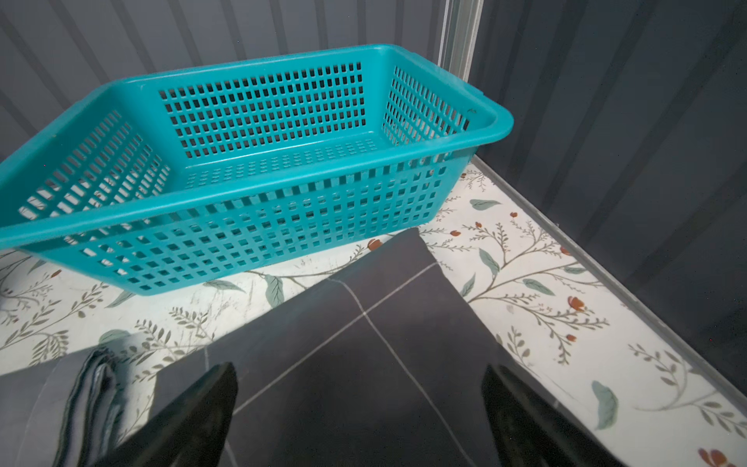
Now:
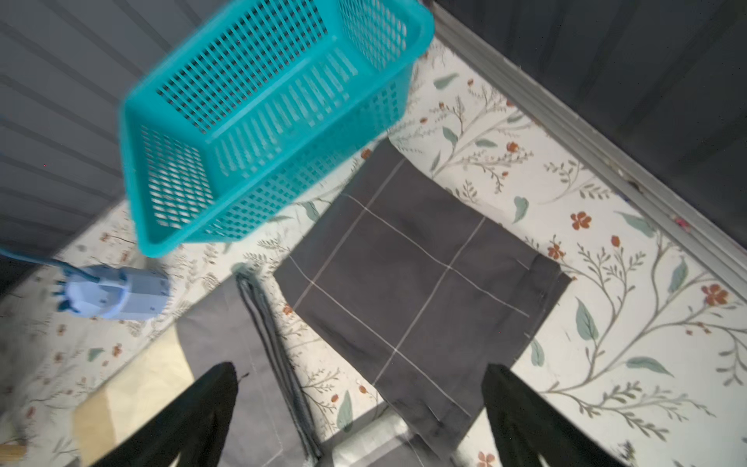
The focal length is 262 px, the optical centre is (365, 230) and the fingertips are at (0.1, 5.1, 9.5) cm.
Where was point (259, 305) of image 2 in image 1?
[95, 429]
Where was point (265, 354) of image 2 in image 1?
out of view
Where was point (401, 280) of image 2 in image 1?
out of view
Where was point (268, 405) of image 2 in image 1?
out of view
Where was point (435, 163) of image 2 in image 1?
[468, 288]
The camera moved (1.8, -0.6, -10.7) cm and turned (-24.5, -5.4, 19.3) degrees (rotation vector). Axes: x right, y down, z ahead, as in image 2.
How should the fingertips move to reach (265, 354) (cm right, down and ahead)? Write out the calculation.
In image 1: out of view, so can't triangulate
Estimated depth ≈ 27.7 cm
Right of the camera ≈ -10.6 cm
Down from the camera ≈ 12.2 cm
Offset = (right, down, depth) − fingertips = (-10.6, 12.2, 27.7) − (0.1, 5.1, 9.5) = (-10.7, 7.1, 18.2) cm
Would the fingertips close on that exact spot? no
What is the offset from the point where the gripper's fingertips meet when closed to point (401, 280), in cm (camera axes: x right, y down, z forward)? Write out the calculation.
In image 1: out of view, so can't triangulate
Estimated depth ≈ 27.0 cm
Right of the camera ≈ 3.7 cm
Down from the camera ≈ 4.8 cm
Offset = (right, down, depth) − fingertips = (3.7, 4.8, 27.0) − (0.1, 5.1, 9.5) = (3.6, -0.3, 17.5) cm
Would the fingertips close on that exact spot? no
